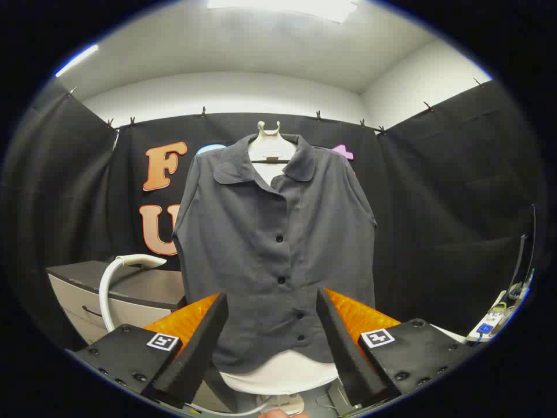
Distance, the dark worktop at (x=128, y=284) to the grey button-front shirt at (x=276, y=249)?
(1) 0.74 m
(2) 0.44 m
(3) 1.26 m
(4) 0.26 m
(2) 0.44 m
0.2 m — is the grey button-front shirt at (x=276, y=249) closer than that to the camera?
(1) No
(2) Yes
(1) No
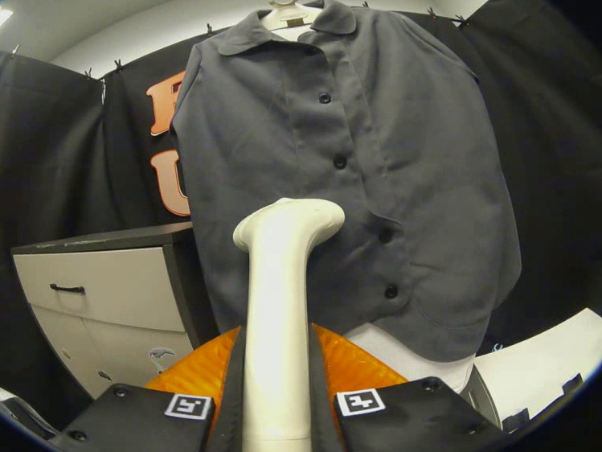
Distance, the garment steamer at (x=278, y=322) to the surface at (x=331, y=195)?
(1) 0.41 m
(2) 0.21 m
(2) 0.21 m
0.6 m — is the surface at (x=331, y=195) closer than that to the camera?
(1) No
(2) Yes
(2) Yes
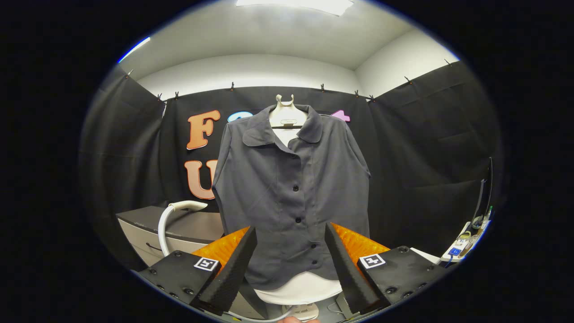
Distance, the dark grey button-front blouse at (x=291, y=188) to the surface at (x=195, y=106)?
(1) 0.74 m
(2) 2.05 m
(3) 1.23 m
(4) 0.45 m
(3) 1.23 m
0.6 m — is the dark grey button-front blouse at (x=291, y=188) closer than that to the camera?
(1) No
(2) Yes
(2) Yes
